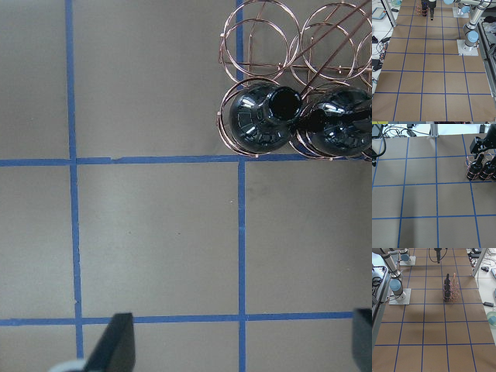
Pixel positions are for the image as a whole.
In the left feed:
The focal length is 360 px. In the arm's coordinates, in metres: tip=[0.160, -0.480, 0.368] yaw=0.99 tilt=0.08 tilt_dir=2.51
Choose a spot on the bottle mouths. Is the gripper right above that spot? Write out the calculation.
Bottle mouths: pixel (283, 105)
Where the gripper would land: (222, 223)
Offset right in the image ≈ 0.040 m
Offset up in the image ≈ 0.117 m
Image right, in the arm's axes = (cos(yaw), sin(yaw)) = (cos(0.99), sin(0.99)) = (0.549, 0.836)
Image up, in the arm's axes = (-sin(yaw), cos(yaw)) = (-0.836, 0.549)
Move = offset right × image right + offset up × image up = 0.040 × (0.549, 0.836) + 0.117 × (-0.836, 0.549) = (-0.076, 0.098) m
Target = tip + move = (0.160, -0.480) + (-0.076, 0.098) = (0.084, -0.382) m
Distance to move = √((-0.076)² + 0.098²) = 0.124 m
Lined up (within 0.02 m)? 0.124 ≥ 0.02, so no
